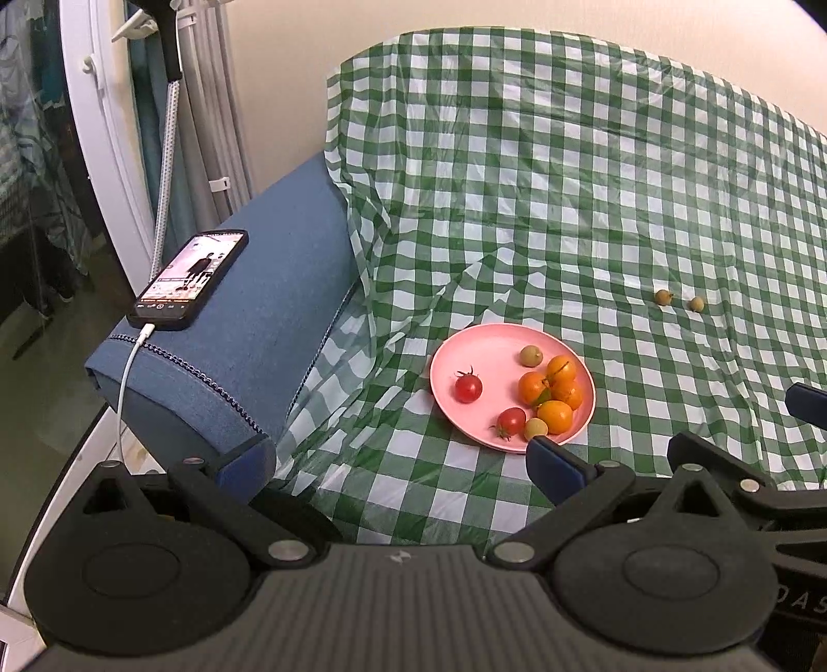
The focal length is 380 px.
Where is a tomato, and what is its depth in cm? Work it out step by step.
Pixel: (469, 386)
Edge pixels: (462, 372), (472, 401)
Size in the image = sqrt((472 - 462)**2 + (401 - 372)**2) = 31 px
Real size ~ 3.5 cm
Depth = focal length * real size / size in the image = 380 * 3.5 / 31 = 42.9 cm
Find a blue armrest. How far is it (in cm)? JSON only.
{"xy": [222, 381], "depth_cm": 28.8}
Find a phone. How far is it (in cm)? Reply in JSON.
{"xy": [173, 300], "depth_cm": 30.4}
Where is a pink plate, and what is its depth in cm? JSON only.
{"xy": [489, 348], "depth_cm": 48.8}
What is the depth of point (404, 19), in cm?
65.2
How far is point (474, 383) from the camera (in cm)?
42.1
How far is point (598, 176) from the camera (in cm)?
61.4
